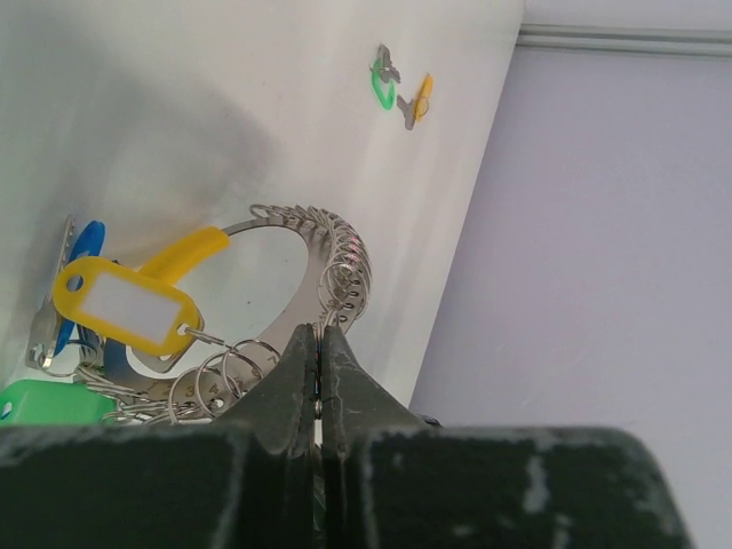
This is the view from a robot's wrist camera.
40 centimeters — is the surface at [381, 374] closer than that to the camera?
No
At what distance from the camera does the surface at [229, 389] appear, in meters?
0.151 meters
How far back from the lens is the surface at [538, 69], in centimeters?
86.0 centimeters
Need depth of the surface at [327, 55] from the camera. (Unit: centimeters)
29.8 centimeters
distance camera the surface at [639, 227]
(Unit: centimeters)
77.9 centimeters
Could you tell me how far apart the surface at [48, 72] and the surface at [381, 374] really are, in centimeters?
49.9 centimeters
